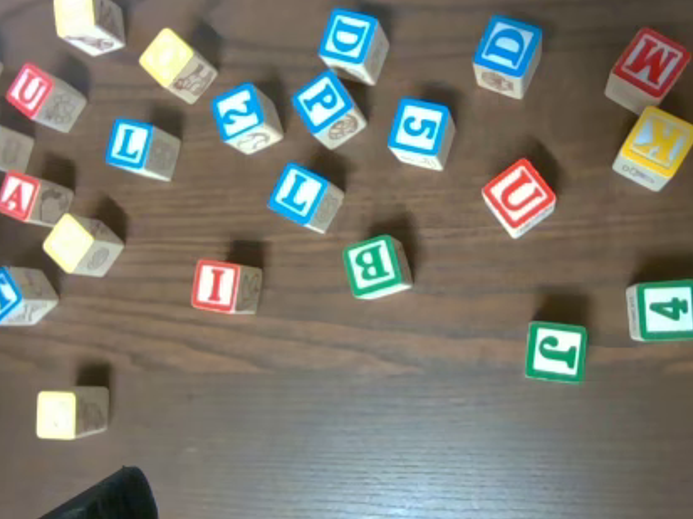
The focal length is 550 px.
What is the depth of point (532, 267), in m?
0.324
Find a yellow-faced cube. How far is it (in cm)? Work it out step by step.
Position in the image: (661, 138)
Opposite edges: (639, 181), (672, 117)
Size in pixels = √((672 − 639)² + (181 − 117)²) = 72 px
Real size ≈ 3.6 cm
Depth = focal length × real size / size in pixels = 550 × 3.6 / 72 = 27.5 cm
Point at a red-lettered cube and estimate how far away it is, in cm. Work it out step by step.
Position in the image: (521, 197)
Opposite edges: (502, 175), (537, 222)
Size in pixels = √((537 − 502)² + (222 − 175)²) = 59 px
Real size ≈ 3.2 cm
Depth = focal length × real size / size in pixels = 550 × 3.2 / 59 = 29.8 cm
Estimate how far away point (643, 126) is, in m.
0.286
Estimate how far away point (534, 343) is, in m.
0.292
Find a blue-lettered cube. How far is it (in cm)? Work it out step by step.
Position in the image: (509, 49)
Opposite edges: (478, 45), (535, 66)
Size in pixels = √((535 − 478)² + (66 − 45)²) = 61 px
Real size ≈ 3.4 cm
Depth = focal length × real size / size in pixels = 550 × 3.4 / 61 = 30.7 cm
